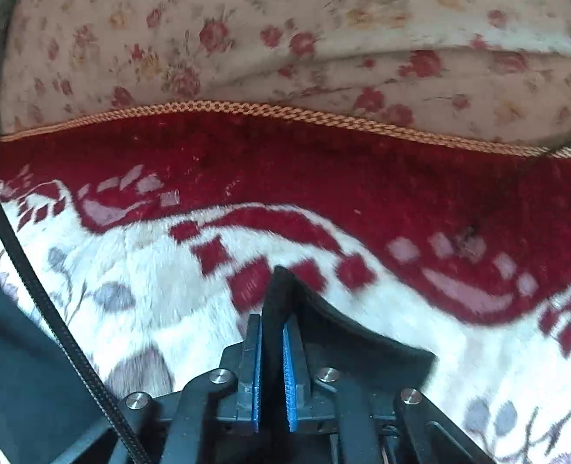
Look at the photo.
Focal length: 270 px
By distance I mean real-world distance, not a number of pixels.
Let me check the distance from the spot at (265, 188) to the spot at (313, 212). Round it.
=> about 4 cm
Let me check the distance from the spot at (115, 191) to the spot at (388, 343). Round it.
=> about 22 cm
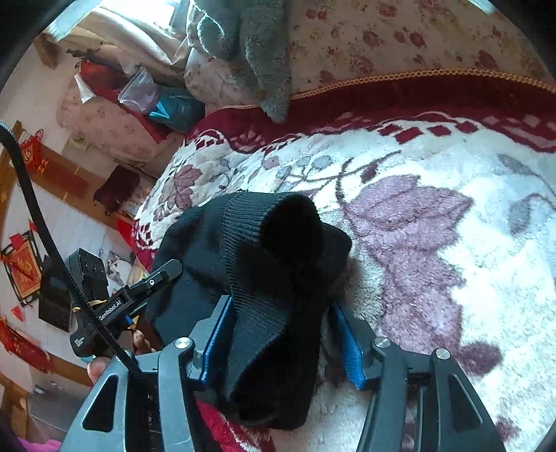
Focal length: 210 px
Let me check the distance from the spot at (252, 290) to the spot at (400, 162). Round it.
=> about 15 cm
Let me check the distance from the spot at (446, 180) to the spot at (257, 129). Round it.
=> about 44 cm
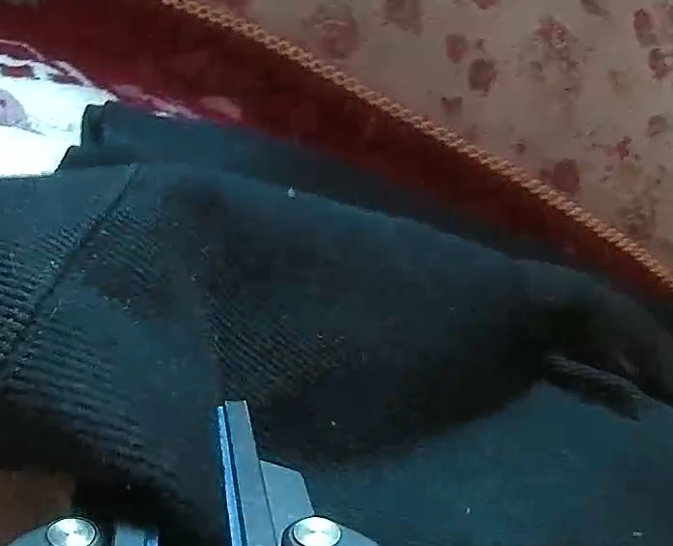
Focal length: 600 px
Let me check the distance from the spot at (57, 432) to the spot at (154, 32). Round it.
=> about 33 cm
Let me check the distance from the spot at (473, 31) to the spot at (22, 246). Round it.
=> about 35 cm
